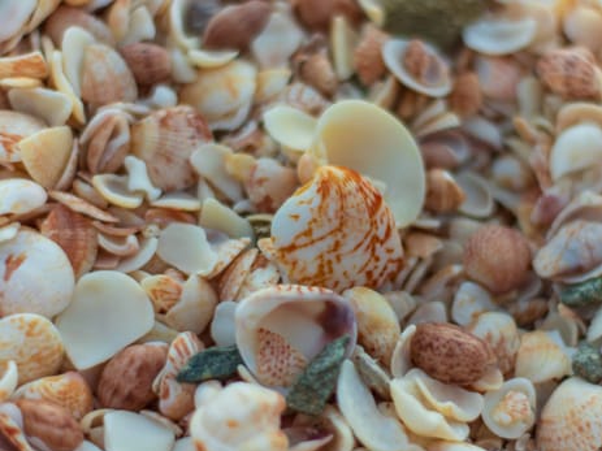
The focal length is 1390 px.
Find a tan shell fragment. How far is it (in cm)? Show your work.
Location: (169, 144)
Endpoints: (163, 190), (176, 107)
Span in the image = √((176 − 163)² + (190 − 107)²) = 84 px
True span ≈ 1.1 cm
Depth = focal length × true span / span in the image = 1390 × 1.1 / 84 = 18.2 cm
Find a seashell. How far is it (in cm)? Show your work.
Location: (337, 233)
Endpoints: (274, 215), (401, 252)
Span in the image = √((401 − 274)² + (252 − 215)²) = 132 px
True span ≈ 1.6 cm
Depth = focal length × true span / span in the image = 1390 × 1.6 / 132 = 16.8 cm
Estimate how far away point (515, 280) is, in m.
0.186
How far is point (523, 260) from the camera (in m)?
0.185
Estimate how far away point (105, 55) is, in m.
0.184
